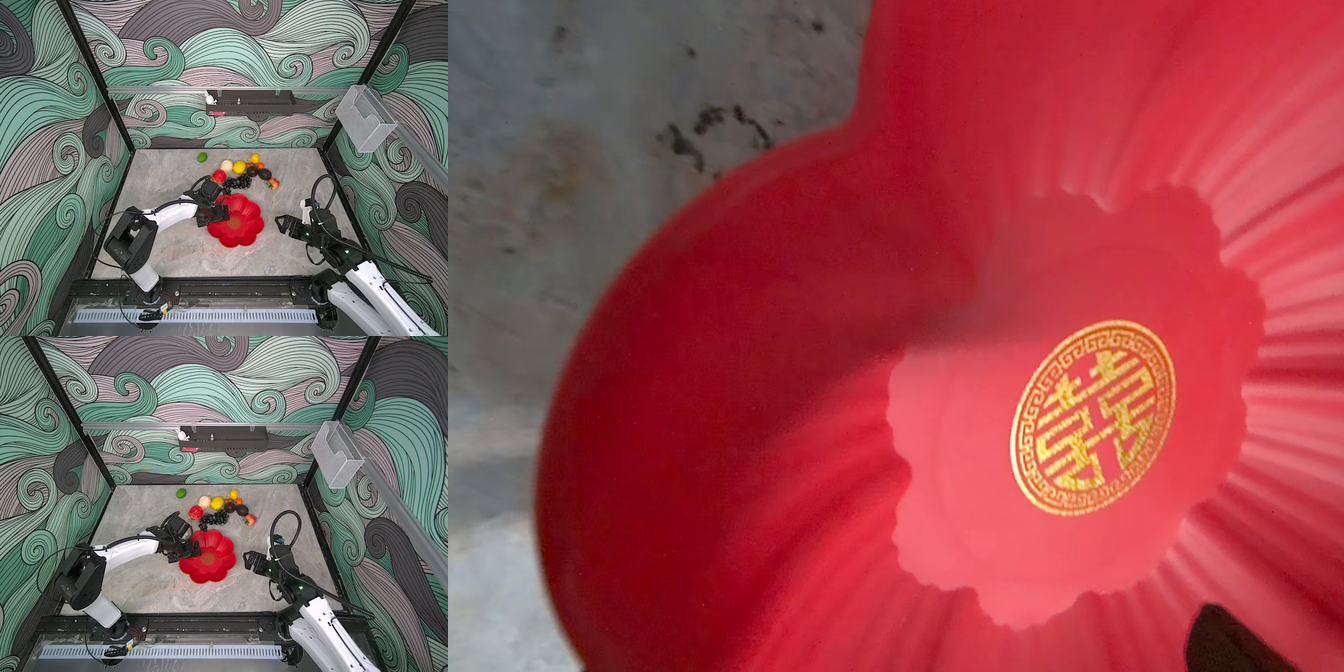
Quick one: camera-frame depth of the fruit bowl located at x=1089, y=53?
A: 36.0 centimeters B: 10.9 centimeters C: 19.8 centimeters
B
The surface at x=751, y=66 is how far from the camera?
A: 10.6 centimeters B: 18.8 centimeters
A
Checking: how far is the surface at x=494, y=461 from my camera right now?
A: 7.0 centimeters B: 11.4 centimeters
B
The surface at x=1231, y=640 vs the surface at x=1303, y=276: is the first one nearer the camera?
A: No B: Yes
B
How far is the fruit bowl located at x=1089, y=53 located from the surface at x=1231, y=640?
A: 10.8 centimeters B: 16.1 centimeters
A
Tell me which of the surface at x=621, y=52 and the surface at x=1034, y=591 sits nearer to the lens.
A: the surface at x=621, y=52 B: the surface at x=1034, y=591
A
